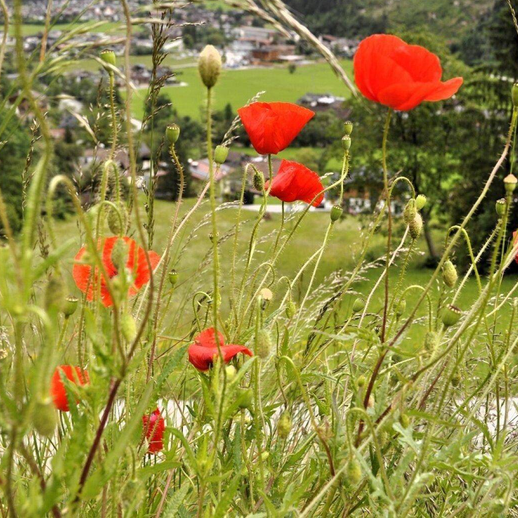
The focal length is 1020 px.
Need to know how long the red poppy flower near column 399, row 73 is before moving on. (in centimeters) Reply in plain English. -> Roughly 7.0 cm at its longest.
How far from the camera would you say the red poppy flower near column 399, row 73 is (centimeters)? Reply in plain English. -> About 65.5 cm.
